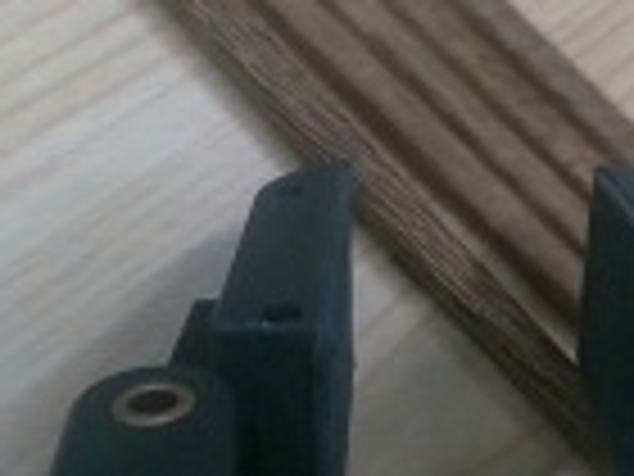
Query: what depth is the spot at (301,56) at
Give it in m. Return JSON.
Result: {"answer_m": 0.124}
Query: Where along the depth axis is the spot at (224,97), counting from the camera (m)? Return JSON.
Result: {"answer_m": 0.124}
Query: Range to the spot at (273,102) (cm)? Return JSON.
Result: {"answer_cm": 12.2}
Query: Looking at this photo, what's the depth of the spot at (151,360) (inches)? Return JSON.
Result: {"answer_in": 4.3}
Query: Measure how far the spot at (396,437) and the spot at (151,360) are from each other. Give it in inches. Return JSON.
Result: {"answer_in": 1.1}
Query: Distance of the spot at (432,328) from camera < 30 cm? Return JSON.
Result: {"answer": true}
